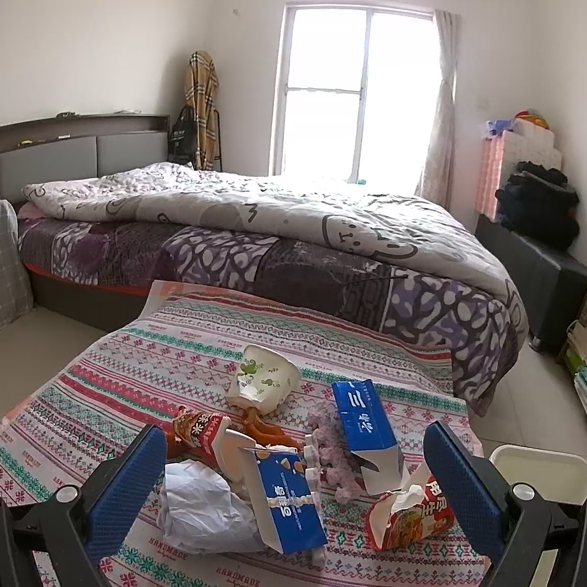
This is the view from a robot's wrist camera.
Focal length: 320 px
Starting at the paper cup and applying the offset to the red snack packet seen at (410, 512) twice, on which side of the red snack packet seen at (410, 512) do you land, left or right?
Right.
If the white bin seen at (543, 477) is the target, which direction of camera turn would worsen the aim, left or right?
Left.
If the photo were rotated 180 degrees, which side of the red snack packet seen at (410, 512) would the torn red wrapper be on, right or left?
Right.
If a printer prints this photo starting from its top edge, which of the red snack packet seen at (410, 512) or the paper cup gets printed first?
The paper cup.
